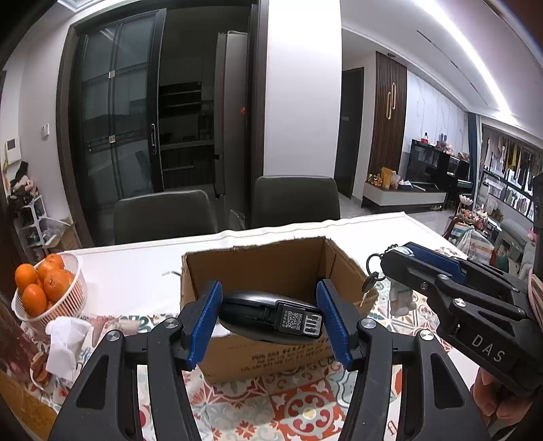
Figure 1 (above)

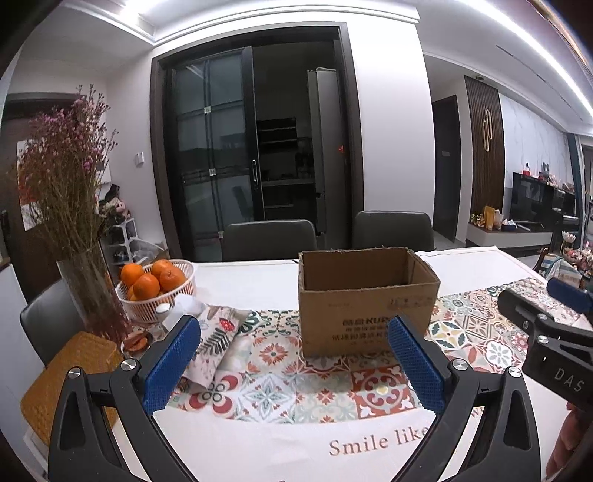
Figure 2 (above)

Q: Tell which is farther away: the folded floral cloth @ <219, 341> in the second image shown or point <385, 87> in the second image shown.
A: Point <385, 87> in the second image shown
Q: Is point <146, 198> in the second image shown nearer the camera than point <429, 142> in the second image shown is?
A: No
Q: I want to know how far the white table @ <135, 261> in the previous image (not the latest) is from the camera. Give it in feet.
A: 1.6 feet
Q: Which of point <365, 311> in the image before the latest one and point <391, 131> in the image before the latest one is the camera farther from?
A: Point <391, 131> in the image before the latest one
